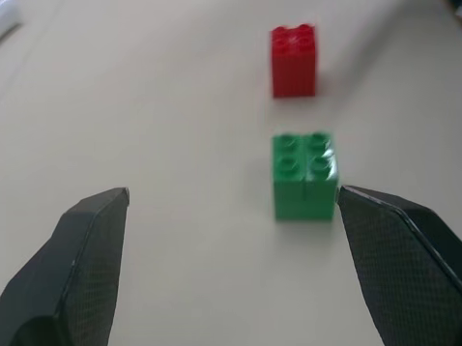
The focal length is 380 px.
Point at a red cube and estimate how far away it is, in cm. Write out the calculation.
Location: (293, 44)
Opposite edges: (292, 28), (295, 96)
Span in the image = √((295 - 292)² + (96 - 28)²) = 68 px
True span ≈ 4.8 cm
Depth = focal length · true span / span in the image = 380 · 4.8 / 68 = 26.8 cm
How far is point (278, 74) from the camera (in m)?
0.263
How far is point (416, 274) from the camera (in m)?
0.068
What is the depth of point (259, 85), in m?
0.286
